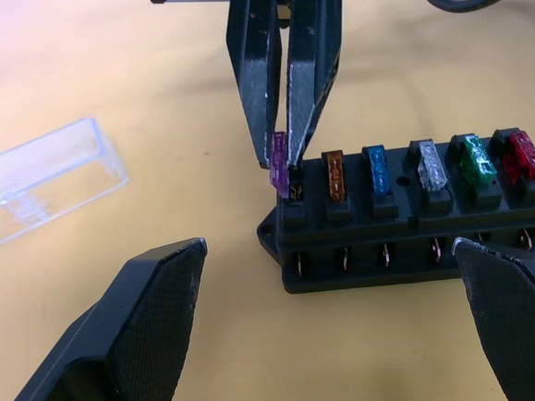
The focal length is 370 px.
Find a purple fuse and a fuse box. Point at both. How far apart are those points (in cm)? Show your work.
Purple fuse: pixel (278, 164), depth ≈ 10.8 cm
Fuse box: pixel (374, 216), depth ≈ 11.7 cm
Gap in the image plane ≈ 3.4 cm
Depth gap = 11.7 - 10.8 = 0.9 cm
Total distance = sqrt(gap in the image plane^2 + depth gap^2) = sqrt(3.4^2 + 0.9^2) = 3.5 cm
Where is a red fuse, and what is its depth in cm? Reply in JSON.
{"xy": [522, 161], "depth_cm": 11.6}
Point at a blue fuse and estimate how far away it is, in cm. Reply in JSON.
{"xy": [376, 154], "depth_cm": 12.1}
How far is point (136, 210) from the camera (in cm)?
17.6
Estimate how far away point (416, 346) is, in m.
0.118
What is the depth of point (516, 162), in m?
0.119
